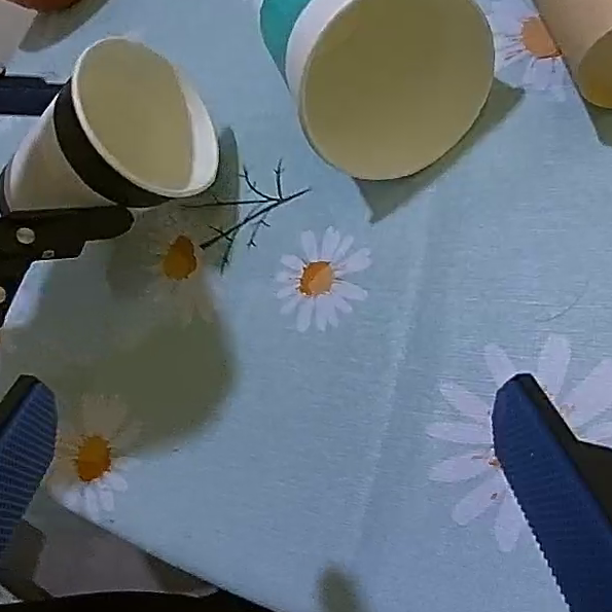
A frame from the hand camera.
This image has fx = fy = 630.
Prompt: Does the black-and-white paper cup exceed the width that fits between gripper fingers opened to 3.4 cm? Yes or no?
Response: Yes

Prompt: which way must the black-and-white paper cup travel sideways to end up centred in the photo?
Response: Right

